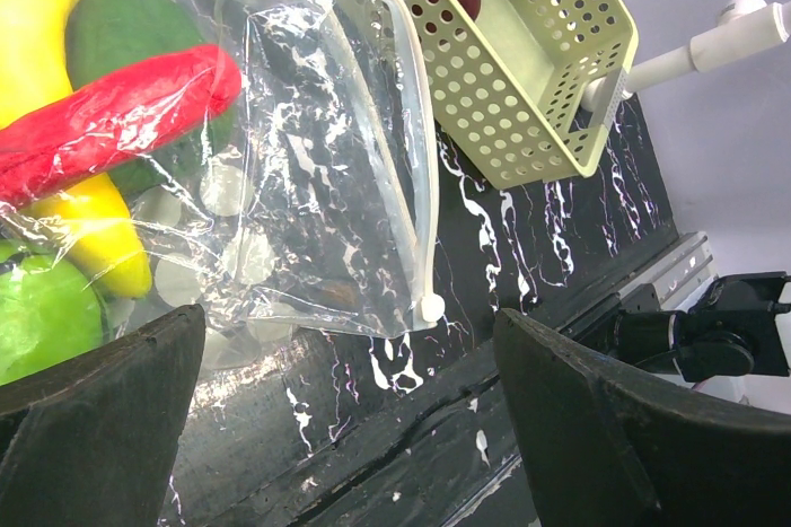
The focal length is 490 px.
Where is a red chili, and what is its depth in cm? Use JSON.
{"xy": [142, 106], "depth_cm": 17.5}
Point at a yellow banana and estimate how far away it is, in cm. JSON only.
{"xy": [12, 18], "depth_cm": 17.6}
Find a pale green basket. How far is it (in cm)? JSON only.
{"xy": [541, 31], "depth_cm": 49.0}
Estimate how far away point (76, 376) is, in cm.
8.9
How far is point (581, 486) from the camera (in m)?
0.093
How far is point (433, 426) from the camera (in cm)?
35.9
